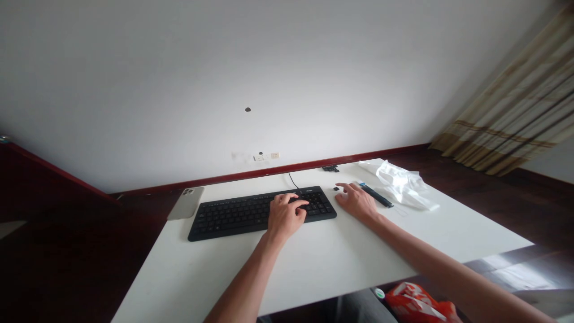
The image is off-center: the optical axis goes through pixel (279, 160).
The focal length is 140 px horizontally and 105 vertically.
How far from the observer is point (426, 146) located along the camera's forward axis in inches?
74.51

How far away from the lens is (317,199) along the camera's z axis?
0.460 meters

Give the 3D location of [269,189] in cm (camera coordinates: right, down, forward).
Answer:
(-3.9, 14.8, 53.8)

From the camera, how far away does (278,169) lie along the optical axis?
1.660 meters

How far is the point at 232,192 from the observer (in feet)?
1.827

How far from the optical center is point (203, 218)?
43.3cm

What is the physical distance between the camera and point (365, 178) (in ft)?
1.779

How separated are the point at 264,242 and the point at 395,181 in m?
0.516

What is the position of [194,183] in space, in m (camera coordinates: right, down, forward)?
(-1.007, 0.355, 1.643)

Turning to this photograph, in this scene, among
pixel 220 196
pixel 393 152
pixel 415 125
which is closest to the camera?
pixel 220 196

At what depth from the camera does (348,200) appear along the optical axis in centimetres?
41.8

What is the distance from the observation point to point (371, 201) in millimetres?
403

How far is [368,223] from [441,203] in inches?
10.25

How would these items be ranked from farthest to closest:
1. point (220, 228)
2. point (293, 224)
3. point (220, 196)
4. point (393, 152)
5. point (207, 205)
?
point (393, 152)
point (220, 196)
point (207, 205)
point (220, 228)
point (293, 224)

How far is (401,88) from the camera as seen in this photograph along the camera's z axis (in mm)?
1188

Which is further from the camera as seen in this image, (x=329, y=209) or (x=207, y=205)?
(x=207, y=205)

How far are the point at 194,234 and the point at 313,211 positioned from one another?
35.2cm

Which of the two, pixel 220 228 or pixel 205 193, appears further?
pixel 205 193

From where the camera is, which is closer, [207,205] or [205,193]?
[207,205]

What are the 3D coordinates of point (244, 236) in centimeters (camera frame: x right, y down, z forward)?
(-9.3, 26.8, 37.1)

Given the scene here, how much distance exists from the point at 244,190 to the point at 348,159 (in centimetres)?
177.7

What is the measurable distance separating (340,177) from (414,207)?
0.776ft

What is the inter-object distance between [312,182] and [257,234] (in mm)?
299
